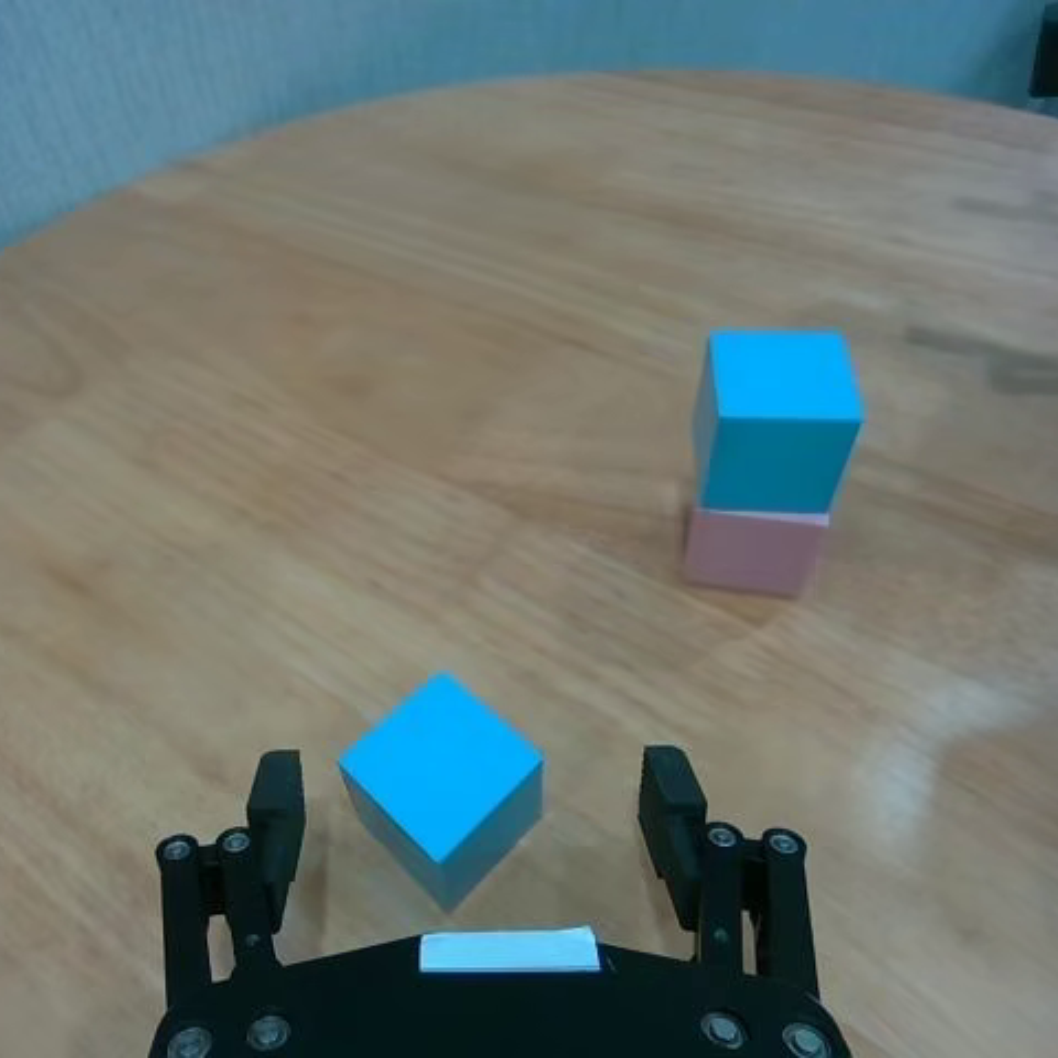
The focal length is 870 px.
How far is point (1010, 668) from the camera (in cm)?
20.6
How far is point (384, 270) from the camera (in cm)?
34.1
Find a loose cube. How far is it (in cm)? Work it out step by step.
Pixel: (444, 776)
Endpoints: (384, 716), (509, 849)
Size in pixels = sqrt((509 - 384)**2 + (849 - 716)**2) = 183 px
Real size ~ 3.9 cm
Distance from the camera = focal length * real size / size in pixels = 870 * 3.9 / 183 = 18.5 cm
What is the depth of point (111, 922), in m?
0.19
